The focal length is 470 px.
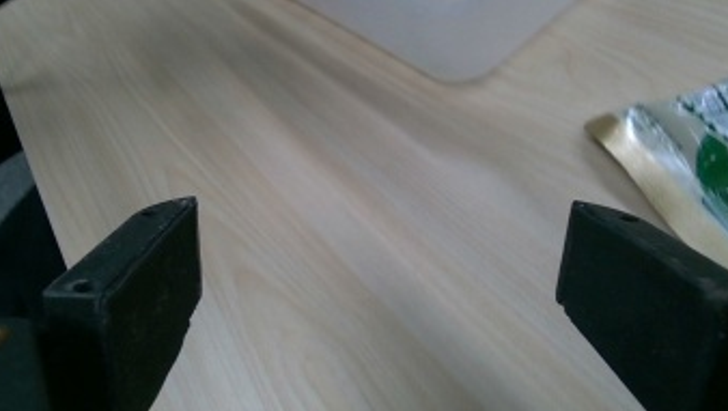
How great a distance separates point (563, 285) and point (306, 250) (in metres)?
0.12

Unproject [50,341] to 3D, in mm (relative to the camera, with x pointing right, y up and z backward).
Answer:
(-42, -18, -60)

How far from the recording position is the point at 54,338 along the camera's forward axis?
0.196 ft

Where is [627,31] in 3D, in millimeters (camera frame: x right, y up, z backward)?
(123, 82, -223)

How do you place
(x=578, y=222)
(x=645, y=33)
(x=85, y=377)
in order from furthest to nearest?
(x=645, y=33)
(x=578, y=222)
(x=85, y=377)

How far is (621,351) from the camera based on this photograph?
82mm

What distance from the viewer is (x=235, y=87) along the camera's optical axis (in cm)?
27.2

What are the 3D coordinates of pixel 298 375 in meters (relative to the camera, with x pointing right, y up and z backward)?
(-0.024, -0.062, -0.172)

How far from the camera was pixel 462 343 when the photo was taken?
16.6 cm

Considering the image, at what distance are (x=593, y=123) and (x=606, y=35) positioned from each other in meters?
0.06

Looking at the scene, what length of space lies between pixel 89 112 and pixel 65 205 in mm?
77

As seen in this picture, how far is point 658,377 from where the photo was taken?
0.07 m

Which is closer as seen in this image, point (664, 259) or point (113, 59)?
point (664, 259)

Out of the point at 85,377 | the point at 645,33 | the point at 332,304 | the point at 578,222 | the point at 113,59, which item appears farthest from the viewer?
the point at 113,59

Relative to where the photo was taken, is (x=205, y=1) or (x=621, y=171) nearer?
(x=621, y=171)

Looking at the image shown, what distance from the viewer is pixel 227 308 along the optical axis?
0.635 ft

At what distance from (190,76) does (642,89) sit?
0.25m

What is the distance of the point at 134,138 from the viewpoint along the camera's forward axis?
0.27 meters

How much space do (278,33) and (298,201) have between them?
0.437ft

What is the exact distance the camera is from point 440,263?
7.20 inches

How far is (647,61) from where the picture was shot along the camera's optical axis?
0.694 feet

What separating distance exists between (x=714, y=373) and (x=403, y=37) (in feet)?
0.60

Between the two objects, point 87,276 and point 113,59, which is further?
point 113,59
